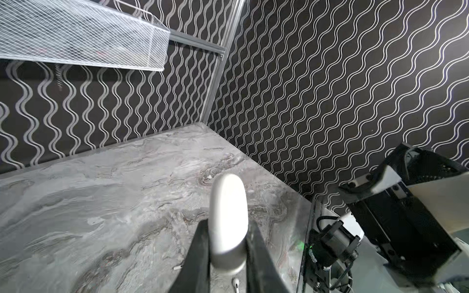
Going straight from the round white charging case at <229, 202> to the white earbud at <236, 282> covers four hundred twenty-six millimetres.
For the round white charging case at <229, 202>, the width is twenty millimetres.
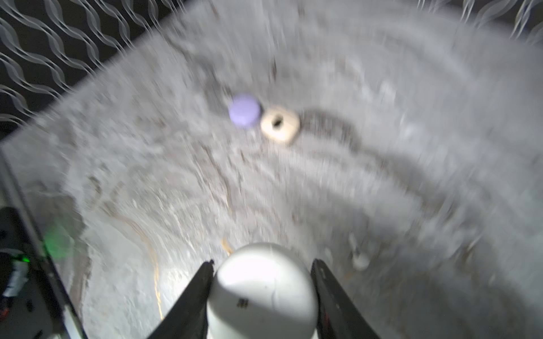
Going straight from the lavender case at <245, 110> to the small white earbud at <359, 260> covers two hundred thirty-three millimetres.
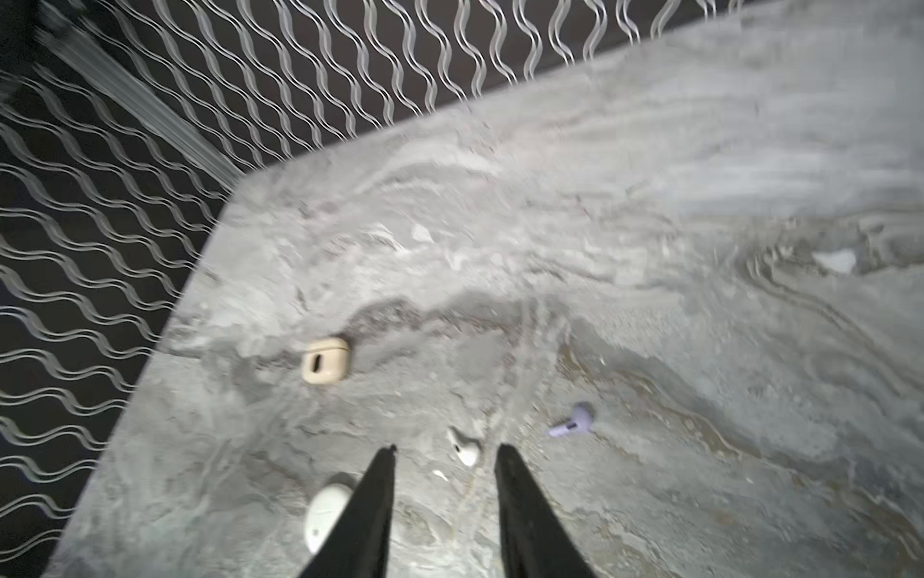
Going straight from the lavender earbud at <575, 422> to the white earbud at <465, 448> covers eighty-eight millimetres.
